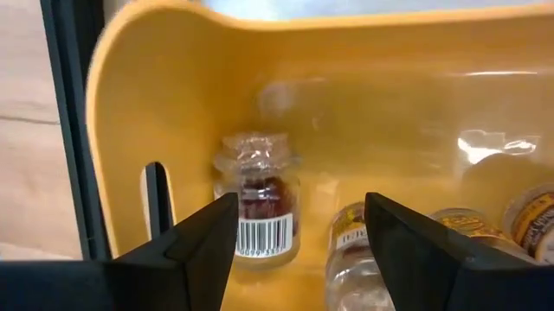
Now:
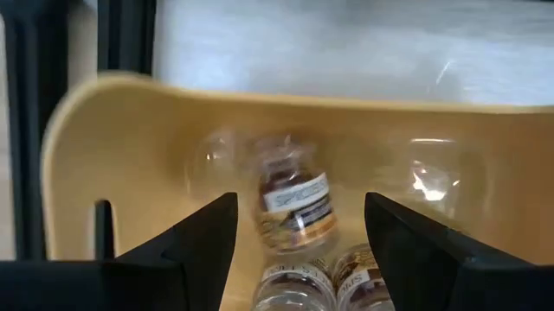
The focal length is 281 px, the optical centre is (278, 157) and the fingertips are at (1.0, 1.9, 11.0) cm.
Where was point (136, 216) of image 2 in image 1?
[188, 178]
